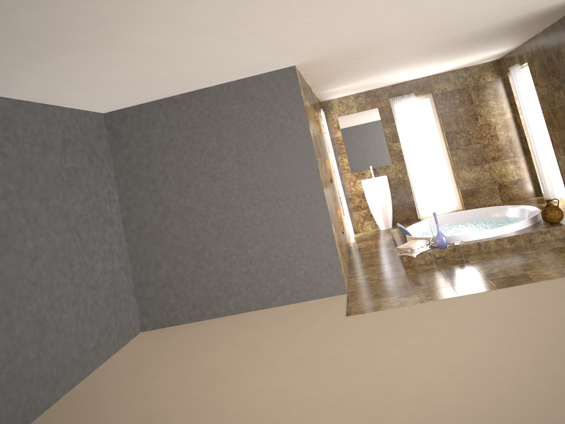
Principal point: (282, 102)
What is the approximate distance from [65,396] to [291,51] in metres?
3.51

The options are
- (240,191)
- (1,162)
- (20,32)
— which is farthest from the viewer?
(240,191)

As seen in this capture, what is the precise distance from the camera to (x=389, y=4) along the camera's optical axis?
3.85m

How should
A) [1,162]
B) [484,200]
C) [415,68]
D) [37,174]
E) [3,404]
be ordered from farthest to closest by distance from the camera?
[484,200] > [415,68] > [37,174] > [1,162] > [3,404]

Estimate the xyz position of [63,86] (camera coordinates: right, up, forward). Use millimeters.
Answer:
(-1885, 137, 4109)

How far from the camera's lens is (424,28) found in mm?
4968

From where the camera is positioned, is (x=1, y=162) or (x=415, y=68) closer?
(x=1, y=162)

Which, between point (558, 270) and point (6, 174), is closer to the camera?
point (6, 174)

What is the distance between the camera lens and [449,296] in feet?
13.8

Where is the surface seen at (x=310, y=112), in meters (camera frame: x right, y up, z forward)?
(0.34, -0.12, 5.90)

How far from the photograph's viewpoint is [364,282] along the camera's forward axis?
17.2 feet

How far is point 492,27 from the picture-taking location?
5710mm

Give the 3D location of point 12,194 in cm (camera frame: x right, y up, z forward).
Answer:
(-218, -75, 386)

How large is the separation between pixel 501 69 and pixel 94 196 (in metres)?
7.15

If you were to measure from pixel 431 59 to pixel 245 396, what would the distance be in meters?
5.23

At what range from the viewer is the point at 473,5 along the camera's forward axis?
14.6 feet

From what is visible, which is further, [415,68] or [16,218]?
[415,68]

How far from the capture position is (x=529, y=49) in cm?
724

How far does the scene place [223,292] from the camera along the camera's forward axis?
17.0 feet

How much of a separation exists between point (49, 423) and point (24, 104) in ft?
8.25

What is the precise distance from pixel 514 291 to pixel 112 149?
4.35 metres

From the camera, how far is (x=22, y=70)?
3.45 metres

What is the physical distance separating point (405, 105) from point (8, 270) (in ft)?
22.6
